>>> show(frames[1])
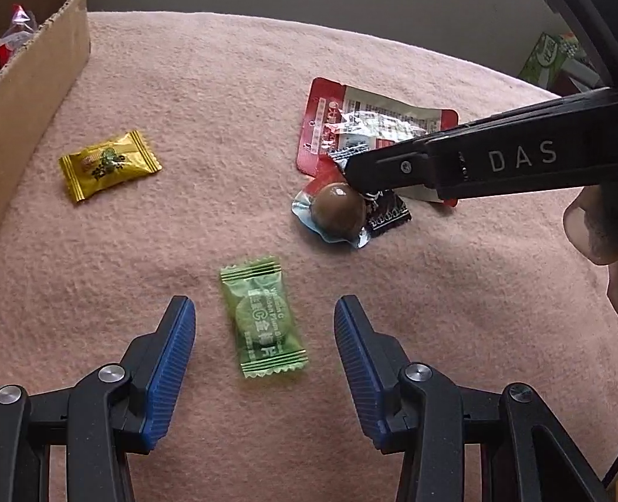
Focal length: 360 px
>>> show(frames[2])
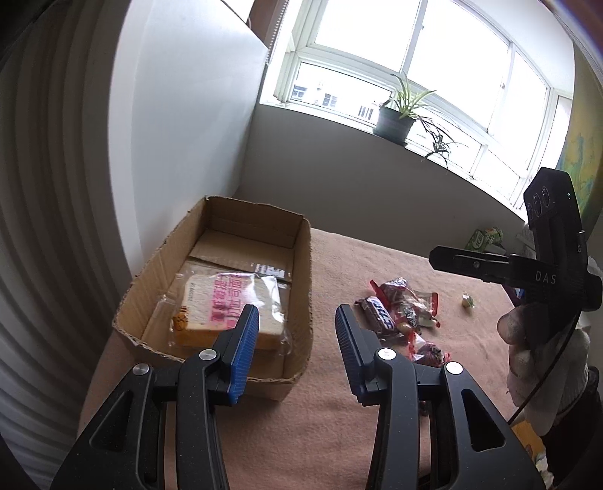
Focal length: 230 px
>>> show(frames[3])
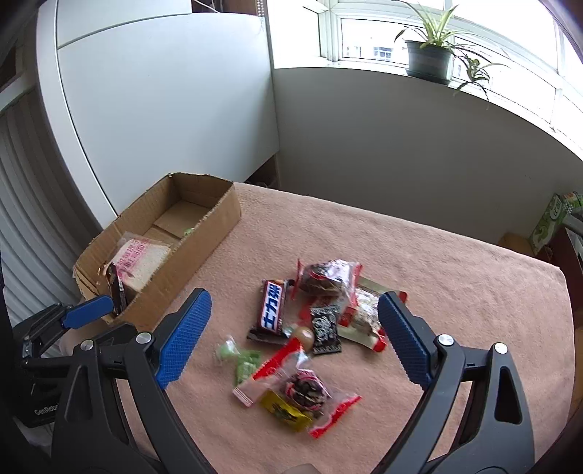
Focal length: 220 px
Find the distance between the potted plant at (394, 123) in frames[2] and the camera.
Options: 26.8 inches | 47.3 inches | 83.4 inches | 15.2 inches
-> 26.8 inches
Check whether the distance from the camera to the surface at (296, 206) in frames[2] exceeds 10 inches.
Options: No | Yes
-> Yes
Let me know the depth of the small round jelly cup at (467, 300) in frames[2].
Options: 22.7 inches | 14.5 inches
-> 14.5 inches
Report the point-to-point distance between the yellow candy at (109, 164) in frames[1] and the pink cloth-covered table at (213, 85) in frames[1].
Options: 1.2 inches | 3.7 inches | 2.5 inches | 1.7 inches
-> 3.7 inches
